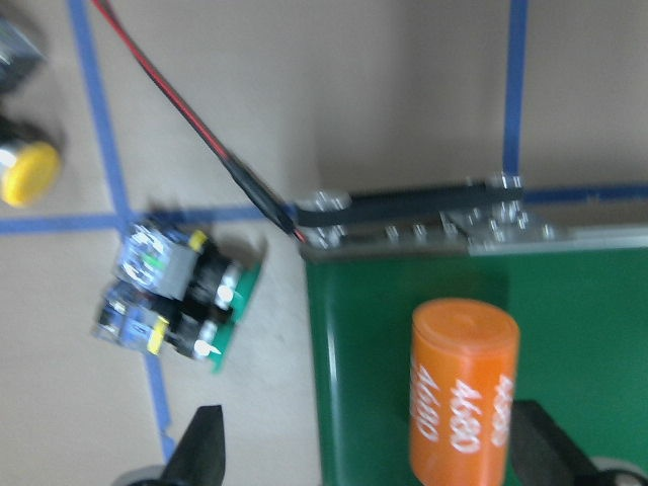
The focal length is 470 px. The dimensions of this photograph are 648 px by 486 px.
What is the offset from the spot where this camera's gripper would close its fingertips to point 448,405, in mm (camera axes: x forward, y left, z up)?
(47, -41, -14)

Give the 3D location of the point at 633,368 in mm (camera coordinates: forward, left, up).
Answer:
(248, -162, -67)

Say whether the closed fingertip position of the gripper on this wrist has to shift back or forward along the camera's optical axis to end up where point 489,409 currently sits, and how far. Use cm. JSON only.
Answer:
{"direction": "forward", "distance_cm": 4.5}

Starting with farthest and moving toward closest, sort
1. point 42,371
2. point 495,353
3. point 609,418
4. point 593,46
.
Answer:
1. point 42,371
2. point 593,46
3. point 609,418
4. point 495,353

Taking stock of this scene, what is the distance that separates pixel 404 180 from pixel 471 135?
1.94 inches

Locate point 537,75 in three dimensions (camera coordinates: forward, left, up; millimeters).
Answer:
(282, -126, 101)

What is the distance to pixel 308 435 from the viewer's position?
351mm

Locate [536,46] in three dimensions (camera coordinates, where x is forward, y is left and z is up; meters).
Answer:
(0.277, -0.123, 0.117)

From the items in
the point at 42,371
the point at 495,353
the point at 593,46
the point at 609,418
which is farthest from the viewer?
the point at 42,371

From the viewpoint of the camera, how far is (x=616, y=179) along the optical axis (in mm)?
301

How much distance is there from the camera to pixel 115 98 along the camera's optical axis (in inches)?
11.04

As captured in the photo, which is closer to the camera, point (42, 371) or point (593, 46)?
point (593, 46)

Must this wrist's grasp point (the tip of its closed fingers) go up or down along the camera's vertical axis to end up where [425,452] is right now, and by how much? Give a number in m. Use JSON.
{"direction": "down", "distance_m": 0.042}

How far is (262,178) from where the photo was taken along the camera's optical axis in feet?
0.97

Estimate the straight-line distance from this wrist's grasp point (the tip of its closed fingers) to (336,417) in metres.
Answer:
0.11

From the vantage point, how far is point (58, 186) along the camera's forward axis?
0.965 ft

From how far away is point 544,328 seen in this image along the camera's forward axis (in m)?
0.24

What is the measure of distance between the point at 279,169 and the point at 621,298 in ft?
0.67

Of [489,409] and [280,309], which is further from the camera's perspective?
[280,309]

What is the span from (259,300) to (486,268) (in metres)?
0.15

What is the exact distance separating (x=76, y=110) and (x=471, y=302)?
0.25m

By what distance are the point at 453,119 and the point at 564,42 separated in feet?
0.26

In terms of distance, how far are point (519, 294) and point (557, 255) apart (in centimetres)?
2.7

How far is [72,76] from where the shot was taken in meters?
0.28

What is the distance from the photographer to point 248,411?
1.128ft

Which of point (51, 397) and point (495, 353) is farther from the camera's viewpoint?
point (51, 397)

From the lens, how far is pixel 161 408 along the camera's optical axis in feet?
1.12
